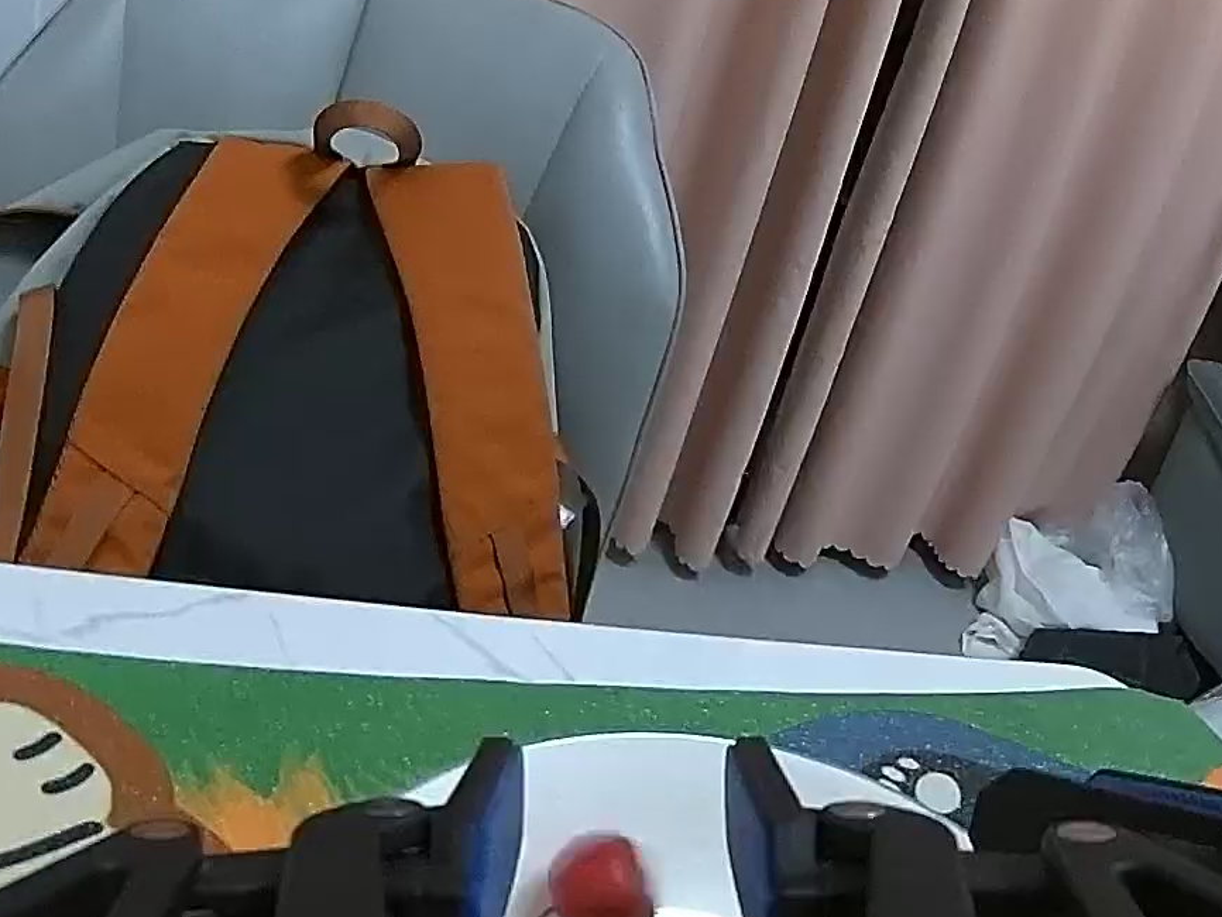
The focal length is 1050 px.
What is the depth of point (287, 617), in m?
0.314
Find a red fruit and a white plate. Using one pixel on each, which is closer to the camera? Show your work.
Red fruit: at (601, 886), depth ≈ 22.4 cm
White plate: at (630, 773), depth ≈ 24.7 cm
Compare the depths: 22.4 < 24.7
Closer: red fruit
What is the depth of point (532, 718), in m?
0.309
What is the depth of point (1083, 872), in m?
0.087
